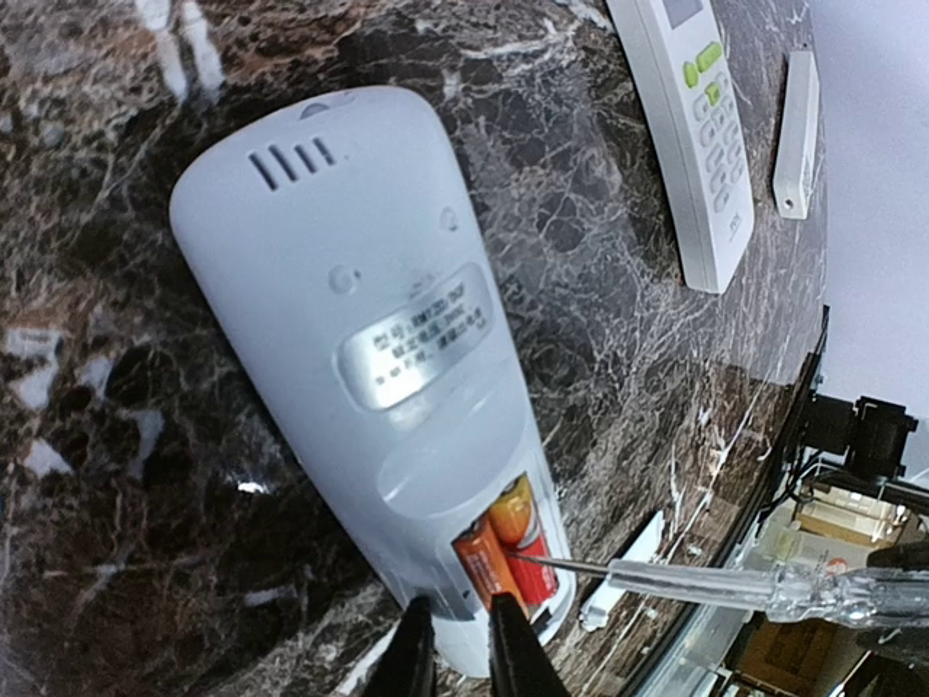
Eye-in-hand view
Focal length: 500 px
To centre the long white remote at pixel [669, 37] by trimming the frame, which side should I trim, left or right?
left
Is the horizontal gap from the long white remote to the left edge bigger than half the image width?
yes
